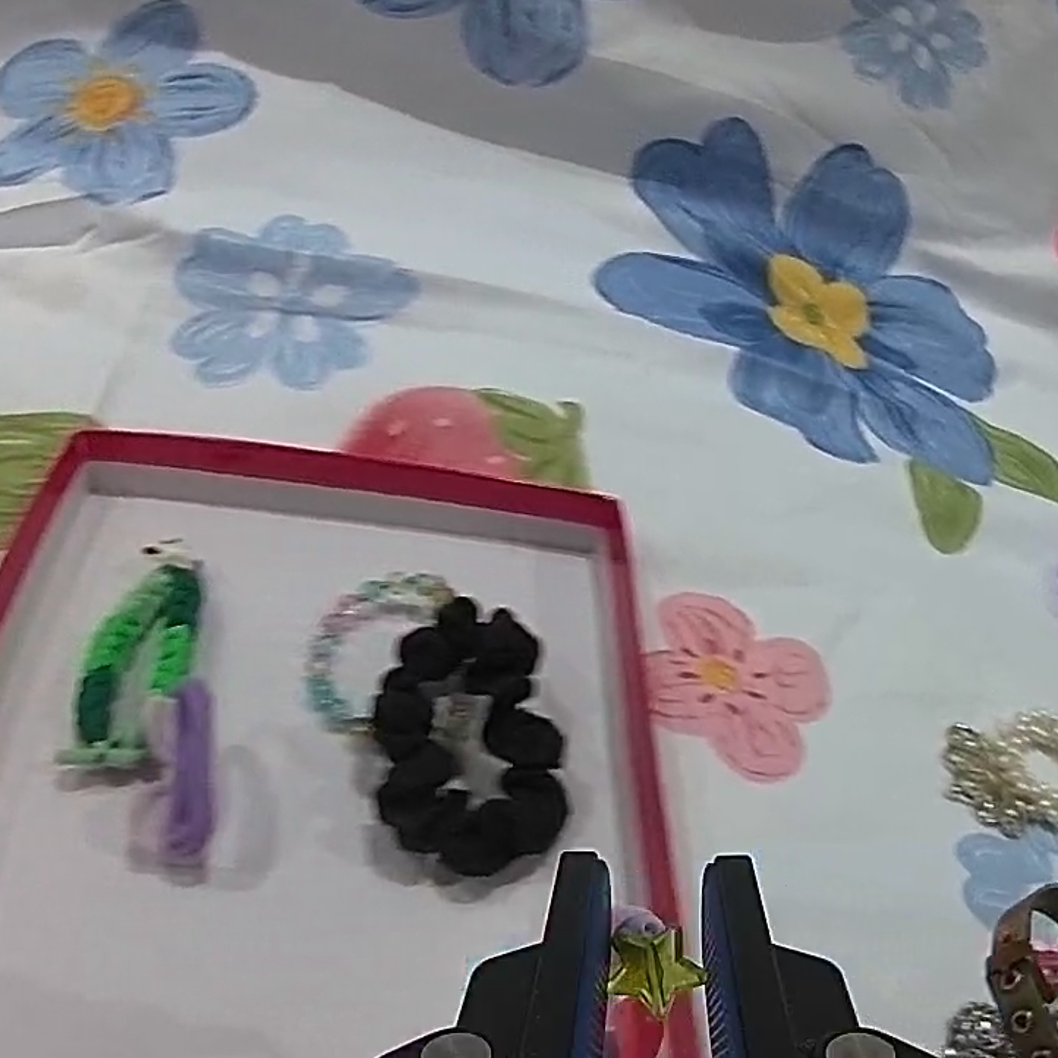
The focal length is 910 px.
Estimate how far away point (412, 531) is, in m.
0.33
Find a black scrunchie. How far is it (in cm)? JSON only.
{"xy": [460, 651], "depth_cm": 26.7}
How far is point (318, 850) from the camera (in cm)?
23.9
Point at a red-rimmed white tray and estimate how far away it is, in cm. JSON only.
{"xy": [37, 988], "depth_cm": 18.1}
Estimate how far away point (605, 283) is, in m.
0.45
